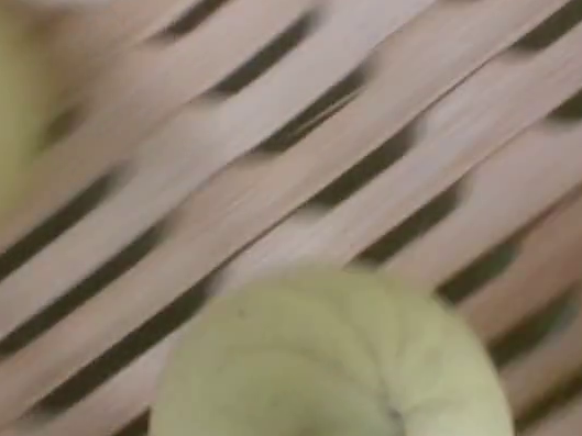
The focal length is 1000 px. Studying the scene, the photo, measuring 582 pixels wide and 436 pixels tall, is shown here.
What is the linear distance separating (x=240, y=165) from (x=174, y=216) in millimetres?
17

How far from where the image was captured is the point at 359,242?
7.49 inches

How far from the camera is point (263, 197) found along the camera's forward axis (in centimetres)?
19.3

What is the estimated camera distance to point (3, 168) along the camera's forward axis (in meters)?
0.200

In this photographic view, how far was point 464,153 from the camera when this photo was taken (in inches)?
7.37

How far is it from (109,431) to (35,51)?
0.077 m

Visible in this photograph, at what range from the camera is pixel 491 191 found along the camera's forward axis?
18.7 centimetres

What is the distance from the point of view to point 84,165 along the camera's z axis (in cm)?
19.8

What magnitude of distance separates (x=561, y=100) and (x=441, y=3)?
2.9cm

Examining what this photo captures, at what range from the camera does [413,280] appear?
18.9cm

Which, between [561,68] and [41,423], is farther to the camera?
[41,423]

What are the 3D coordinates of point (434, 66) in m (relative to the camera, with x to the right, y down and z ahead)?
(0.027, -0.028, 0.188)

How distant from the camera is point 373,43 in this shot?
19.0 cm

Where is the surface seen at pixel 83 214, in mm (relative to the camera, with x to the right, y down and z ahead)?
(-41, -1, 200)

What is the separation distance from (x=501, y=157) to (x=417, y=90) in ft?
0.066

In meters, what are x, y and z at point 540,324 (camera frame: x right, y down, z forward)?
(0.047, 0.020, 0.187)

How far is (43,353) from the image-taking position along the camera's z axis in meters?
0.204

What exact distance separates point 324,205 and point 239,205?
1.6 centimetres

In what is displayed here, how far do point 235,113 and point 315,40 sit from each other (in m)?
0.021
